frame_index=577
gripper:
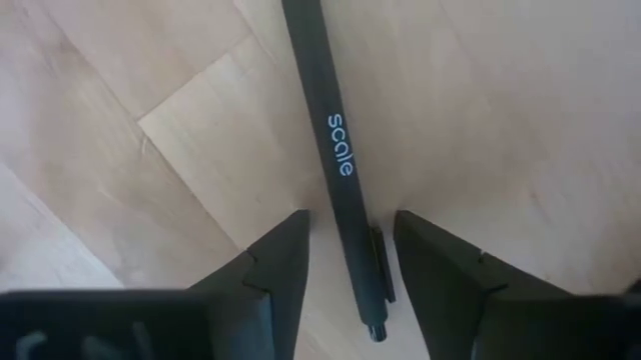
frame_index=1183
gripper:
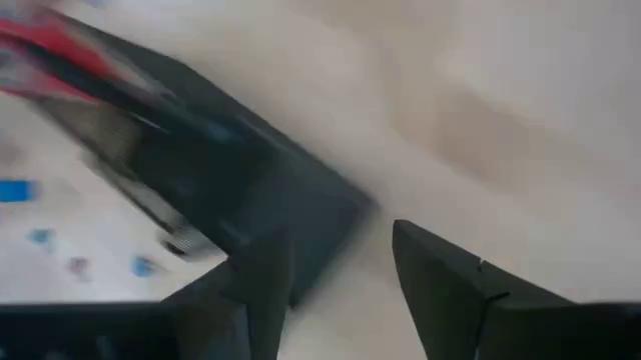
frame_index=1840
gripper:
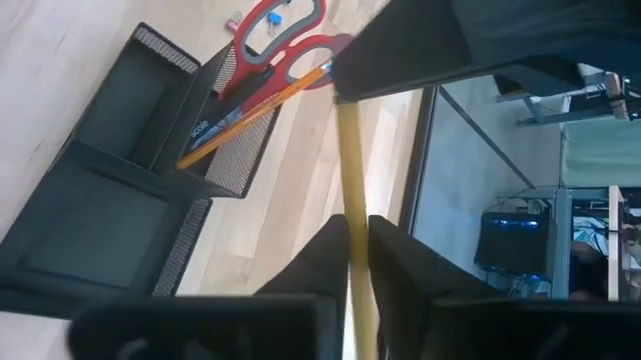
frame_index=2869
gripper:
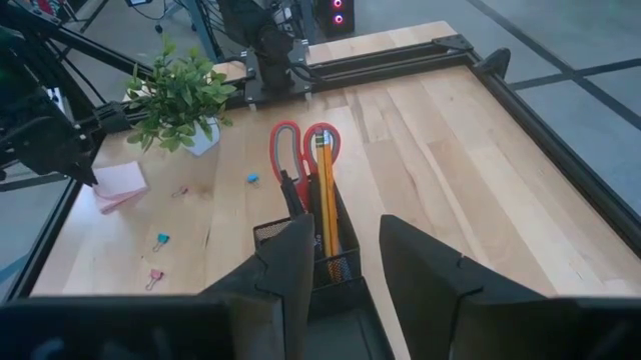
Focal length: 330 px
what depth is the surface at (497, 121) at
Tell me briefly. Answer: It's roughly 50.6 cm from the lens.
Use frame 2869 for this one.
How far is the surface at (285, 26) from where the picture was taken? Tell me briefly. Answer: Estimated at 55.3 cm.
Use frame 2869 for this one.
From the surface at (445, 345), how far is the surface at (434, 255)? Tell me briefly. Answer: Estimated: 1.8 cm.
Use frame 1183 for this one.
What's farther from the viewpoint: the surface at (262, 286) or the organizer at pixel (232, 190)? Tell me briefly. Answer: the organizer at pixel (232, 190)
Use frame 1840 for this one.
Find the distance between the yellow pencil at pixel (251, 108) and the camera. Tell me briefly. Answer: Estimated at 25.3 cm.
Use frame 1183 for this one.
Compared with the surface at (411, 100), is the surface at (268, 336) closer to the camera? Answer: Yes.
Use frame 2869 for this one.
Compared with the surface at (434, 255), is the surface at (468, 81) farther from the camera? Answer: Yes.
